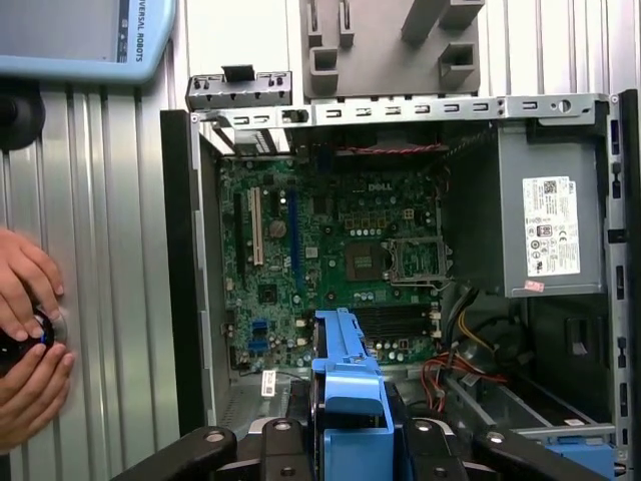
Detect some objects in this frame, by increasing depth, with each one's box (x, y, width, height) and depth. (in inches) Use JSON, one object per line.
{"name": "black plastic part", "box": [260, 419, 53, 62], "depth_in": 3.8}
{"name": "black plastic part", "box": [112, 427, 125, 54], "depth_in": 3.8}
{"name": "black plastic part", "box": [472, 428, 134, 53], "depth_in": 3.8}
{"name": "black plastic part", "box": [160, 110, 46, 325], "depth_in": 11.5}
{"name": "black plastic part", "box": [222, 65, 33, 18], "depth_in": 13.0}
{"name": "black plastic part", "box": [309, 47, 30, 48], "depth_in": 16.6}
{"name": "blue gray teach pendant", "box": [0, 0, 175, 83], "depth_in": 16.9}
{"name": "black plastic part", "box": [439, 42, 38, 48], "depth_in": 17.6}
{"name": "green motherboard", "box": [220, 160, 226, 210], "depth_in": 17.7}
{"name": "black plastic part", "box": [0, 80, 45, 71], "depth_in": 17.8}

